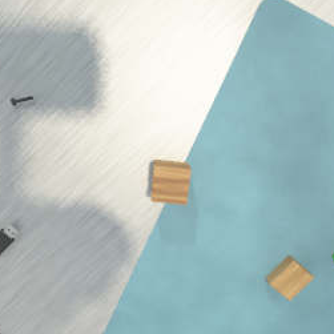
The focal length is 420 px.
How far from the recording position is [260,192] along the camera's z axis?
43.1 centimetres

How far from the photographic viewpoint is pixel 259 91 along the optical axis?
1.352ft

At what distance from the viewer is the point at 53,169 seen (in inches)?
16.61

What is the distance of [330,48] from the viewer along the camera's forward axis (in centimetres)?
40.7

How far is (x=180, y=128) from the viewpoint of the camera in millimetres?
418

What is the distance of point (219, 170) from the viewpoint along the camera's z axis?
0.42 meters

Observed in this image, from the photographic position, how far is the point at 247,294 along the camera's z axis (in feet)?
1.49

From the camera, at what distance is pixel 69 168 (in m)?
0.42

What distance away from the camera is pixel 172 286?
44.9 centimetres
